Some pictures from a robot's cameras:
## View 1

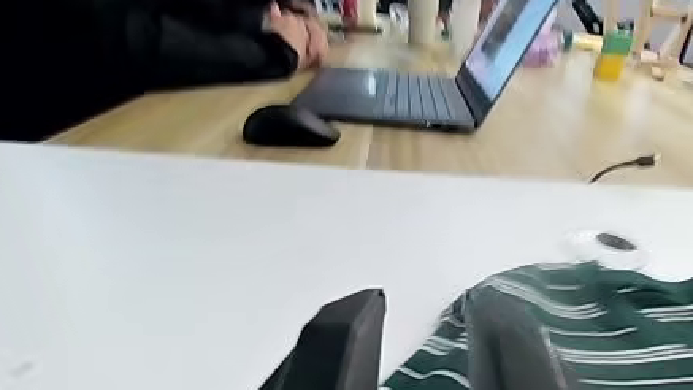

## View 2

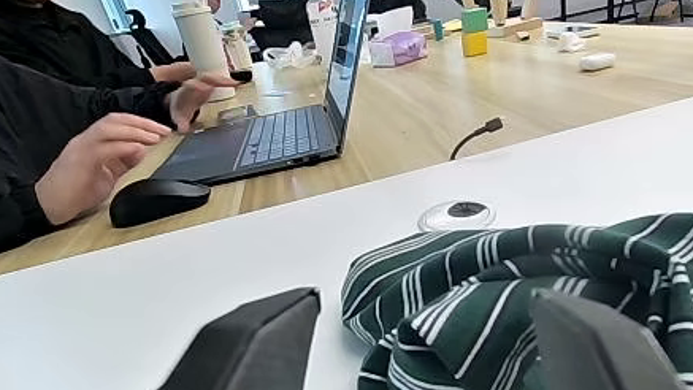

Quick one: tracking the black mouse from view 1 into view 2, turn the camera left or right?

left

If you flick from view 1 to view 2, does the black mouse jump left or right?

left

